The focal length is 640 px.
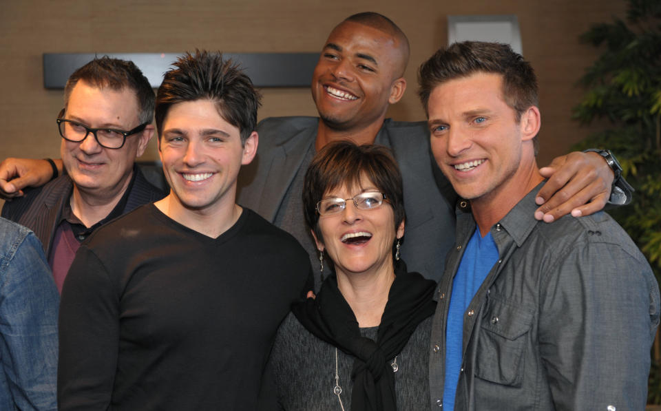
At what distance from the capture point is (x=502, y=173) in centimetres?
192

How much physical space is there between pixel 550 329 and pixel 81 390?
1.29 m

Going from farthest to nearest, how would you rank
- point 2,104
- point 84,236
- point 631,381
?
point 2,104 → point 84,236 → point 631,381

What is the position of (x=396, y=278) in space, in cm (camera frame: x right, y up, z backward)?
(22, -25, -217)

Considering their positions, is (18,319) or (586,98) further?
(586,98)

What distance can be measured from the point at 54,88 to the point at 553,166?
313 centimetres

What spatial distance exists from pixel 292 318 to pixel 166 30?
2.52 metres

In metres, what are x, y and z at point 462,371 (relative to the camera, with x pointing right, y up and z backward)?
(0.38, -0.48, -1.85)

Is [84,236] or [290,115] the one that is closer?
[84,236]

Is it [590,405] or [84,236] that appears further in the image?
[84,236]

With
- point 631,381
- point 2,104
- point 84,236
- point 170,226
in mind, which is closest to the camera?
point 631,381

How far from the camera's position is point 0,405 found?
5.86 feet

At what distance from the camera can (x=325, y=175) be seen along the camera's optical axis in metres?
2.21

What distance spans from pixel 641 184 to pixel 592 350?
2680 mm

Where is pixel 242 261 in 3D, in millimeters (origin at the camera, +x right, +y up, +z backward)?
(-276, -177, -2016)

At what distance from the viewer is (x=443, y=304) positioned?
2033 millimetres

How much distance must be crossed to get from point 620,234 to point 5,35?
143 inches

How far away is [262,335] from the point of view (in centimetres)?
199

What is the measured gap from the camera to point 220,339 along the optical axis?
1.90m

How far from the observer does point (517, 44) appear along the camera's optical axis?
3.99 m

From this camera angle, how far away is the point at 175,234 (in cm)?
196

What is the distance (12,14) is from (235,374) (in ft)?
9.86

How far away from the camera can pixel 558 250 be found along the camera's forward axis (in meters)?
1.72
